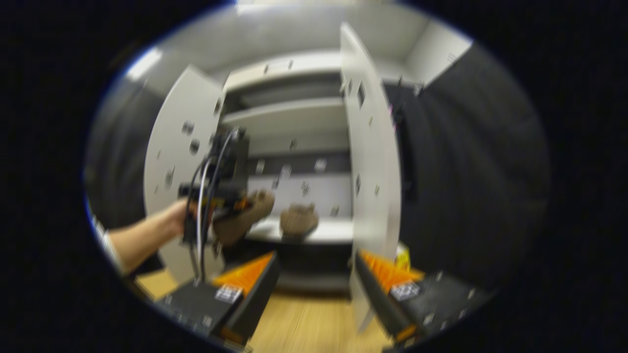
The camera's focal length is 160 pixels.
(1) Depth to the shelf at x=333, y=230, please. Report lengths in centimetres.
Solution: around 47.9 cm
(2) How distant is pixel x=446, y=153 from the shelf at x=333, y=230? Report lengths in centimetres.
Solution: around 86.4 cm
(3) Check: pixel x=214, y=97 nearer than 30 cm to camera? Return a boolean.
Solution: false
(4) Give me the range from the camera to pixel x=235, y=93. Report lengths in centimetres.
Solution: around 54.9 cm
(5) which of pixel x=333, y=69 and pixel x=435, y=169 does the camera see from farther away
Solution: pixel x=435, y=169
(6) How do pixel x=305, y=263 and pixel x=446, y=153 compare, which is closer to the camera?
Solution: pixel x=305, y=263
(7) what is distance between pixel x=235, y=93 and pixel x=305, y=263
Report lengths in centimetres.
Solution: around 90.7 cm
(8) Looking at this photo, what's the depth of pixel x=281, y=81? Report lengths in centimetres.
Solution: around 51.4 cm
